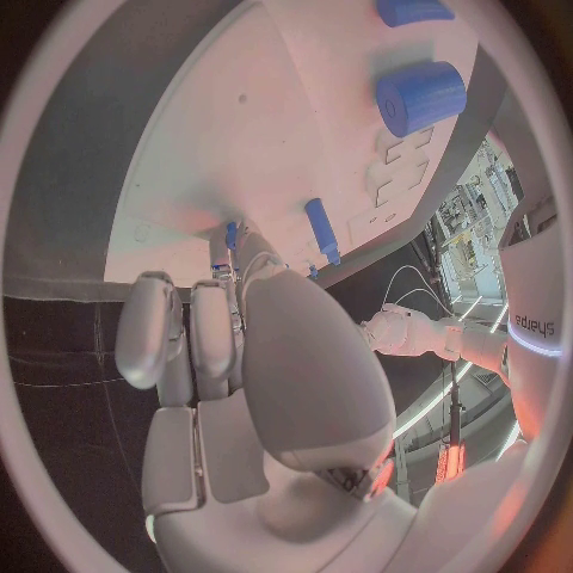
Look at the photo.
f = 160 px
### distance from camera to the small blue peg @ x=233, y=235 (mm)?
About 122 mm.

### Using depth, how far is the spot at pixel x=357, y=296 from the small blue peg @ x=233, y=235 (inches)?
About 28 in.

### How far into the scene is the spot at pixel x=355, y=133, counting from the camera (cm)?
About 9 cm.

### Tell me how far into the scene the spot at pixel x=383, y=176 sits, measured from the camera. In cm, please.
About 12 cm.

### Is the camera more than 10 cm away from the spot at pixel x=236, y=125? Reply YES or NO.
NO.

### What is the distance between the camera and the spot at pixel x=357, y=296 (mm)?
About 716 mm.

